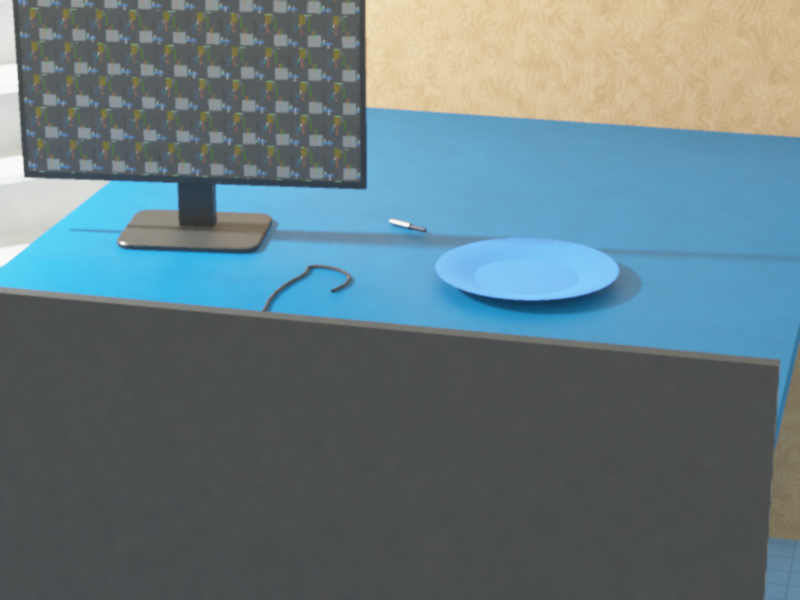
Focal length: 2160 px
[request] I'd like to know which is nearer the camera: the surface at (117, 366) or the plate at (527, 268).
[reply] The surface at (117, 366)
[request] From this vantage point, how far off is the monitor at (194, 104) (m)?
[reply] 3.26 m
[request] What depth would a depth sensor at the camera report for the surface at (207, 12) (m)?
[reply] 3.21 m
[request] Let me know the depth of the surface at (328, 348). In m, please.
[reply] 2.56 m
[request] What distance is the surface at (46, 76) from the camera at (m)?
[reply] 3.27 m
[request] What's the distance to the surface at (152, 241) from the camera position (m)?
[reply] 3.27 m
